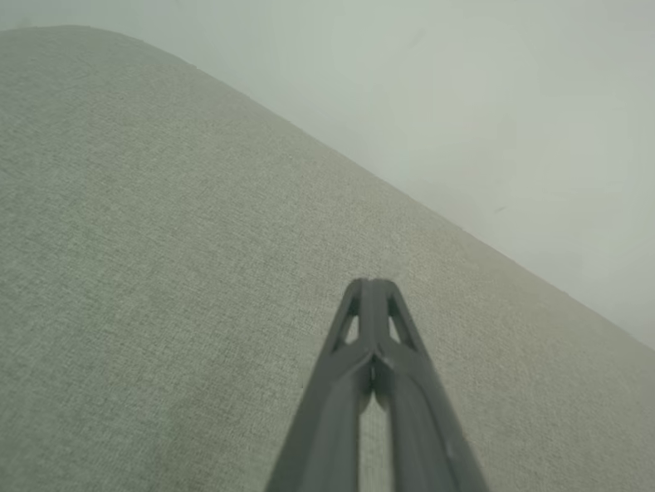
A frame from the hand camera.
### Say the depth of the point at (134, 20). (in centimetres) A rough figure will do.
62 cm

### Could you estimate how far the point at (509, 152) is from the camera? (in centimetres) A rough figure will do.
62 cm

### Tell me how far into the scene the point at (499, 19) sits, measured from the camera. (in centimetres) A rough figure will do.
54 cm

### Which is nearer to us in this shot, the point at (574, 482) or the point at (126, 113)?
the point at (574, 482)

